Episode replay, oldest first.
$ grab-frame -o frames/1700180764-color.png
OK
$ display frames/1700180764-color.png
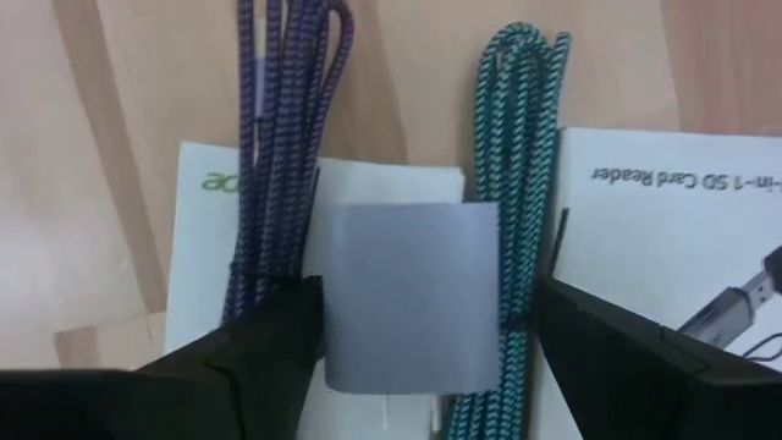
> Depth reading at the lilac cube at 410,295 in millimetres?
approximately 94 mm
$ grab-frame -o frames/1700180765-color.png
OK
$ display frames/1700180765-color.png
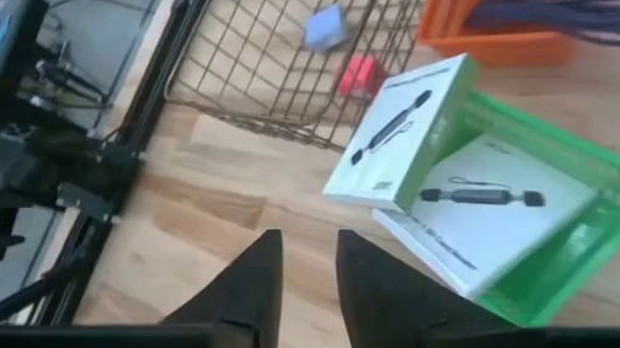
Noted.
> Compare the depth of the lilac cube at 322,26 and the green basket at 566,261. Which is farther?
the lilac cube
